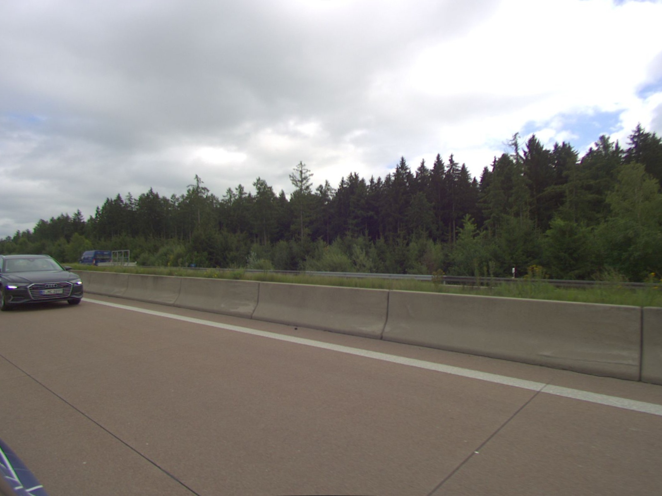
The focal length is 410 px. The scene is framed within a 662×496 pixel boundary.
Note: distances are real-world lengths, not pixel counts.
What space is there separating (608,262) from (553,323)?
33.8 m

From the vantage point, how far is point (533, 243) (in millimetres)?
39476

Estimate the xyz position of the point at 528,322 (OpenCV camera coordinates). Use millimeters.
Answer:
(2659, 971, 5578)

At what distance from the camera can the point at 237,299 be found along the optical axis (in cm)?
981

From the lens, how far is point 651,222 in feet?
103

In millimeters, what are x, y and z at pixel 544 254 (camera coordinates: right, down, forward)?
(22190, 689, 43171)

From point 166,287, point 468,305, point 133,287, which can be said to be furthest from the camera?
point 133,287

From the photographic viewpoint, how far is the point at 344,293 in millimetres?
7693

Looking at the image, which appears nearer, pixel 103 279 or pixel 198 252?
pixel 103 279

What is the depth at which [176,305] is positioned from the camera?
11.4 meters

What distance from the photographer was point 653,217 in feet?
105

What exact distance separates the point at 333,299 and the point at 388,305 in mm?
1236

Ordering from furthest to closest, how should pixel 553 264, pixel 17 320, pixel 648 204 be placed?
pixel 553 264
pixel 648 204
pixel 17 320

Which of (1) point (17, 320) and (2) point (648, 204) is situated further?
(2) point (648, 204)

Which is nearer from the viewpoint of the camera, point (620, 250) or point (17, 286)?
point (17, 286)

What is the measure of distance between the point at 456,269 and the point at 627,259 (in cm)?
1404

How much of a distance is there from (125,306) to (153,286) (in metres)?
1.01

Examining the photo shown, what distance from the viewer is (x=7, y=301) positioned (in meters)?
13.5

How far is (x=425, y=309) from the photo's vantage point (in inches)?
259

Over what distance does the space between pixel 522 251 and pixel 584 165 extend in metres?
44.6

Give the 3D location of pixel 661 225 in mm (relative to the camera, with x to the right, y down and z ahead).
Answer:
(25775, -1719, 32340)

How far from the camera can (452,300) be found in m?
6.27

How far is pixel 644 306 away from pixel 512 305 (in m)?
1.45
